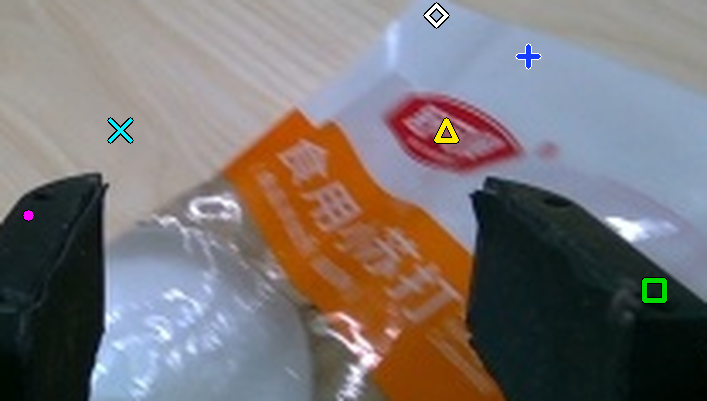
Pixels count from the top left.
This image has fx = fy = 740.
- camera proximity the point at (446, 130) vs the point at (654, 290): point at (654, 290)
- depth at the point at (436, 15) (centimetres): 25.1
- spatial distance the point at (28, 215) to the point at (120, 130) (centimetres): 17.0
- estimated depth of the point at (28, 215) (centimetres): 8.4
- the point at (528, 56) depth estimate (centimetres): 24.0
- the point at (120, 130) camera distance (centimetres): 24.7
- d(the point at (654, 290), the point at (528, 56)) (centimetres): 17.3
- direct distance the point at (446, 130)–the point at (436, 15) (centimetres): 5.3
